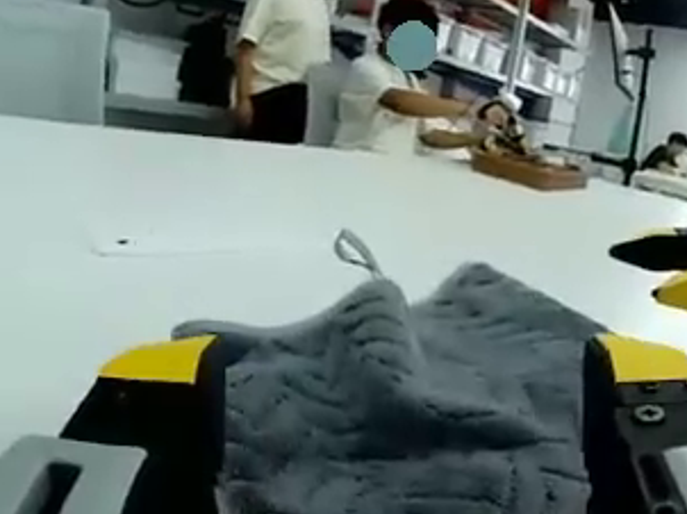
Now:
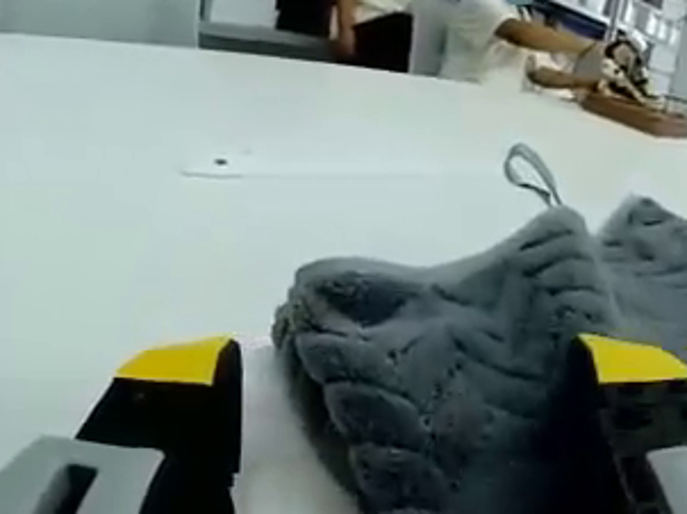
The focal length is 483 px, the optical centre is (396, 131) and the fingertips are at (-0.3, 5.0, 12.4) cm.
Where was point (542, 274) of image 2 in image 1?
[356, 330]
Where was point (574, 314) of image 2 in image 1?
[372, 360]
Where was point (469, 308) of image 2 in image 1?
[301, 356]
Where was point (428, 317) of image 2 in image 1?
[265, 362]
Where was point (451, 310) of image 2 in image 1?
[285, 358]
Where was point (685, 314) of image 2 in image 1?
[495, 358]
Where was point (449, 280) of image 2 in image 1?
[286, 336]
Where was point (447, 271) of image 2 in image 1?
[285, 330]
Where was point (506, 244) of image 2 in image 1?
[332, 308]
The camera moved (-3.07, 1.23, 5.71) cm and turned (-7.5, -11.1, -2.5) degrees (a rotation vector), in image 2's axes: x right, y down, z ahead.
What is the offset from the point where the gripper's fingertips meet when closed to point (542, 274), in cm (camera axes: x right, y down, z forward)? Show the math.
In image 1: (356, 330)
Lens distortion: too large to triangulate
Estimated depth: about 15.3 cm
Right of the camera: about 4.9 cm
Down from the camera: about 4.8 cm
Offset = (right, down, depth) - fingertips = (4.9, 4.8, 15.3) - (-0.3, 5.0, 12.4) = (5.2, -0.2, 2.9) cm
Between the fingers? no
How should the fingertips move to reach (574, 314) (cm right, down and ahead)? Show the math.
In image 1: (372, 360)
Lens distortion: too large to triangulate
Estimated depth: about 13.5 cm
Right of the camera: about 5.5 cm
Down from the camera: about 5.7 cm
Offset = (right, down, depth) - fingertips = (5.5, 5.7, 13.5) - (-0.3, 5.0, 12.4) = (5.8, 0.7, 1.1) cm
Between the fingers? no
